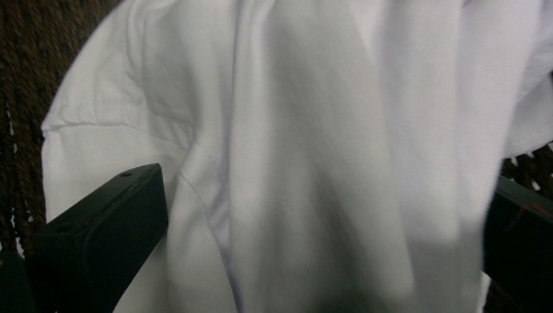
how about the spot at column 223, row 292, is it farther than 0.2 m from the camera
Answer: no
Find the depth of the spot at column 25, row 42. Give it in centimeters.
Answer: That's 17.1 cm.
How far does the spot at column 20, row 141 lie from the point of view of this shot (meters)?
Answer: 0.161 m from the camera.
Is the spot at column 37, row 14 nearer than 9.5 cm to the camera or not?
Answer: no
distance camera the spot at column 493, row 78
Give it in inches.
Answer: I'd say 3.3 in.
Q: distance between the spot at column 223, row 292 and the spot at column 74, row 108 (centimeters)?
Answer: It's about 11.2 cm.
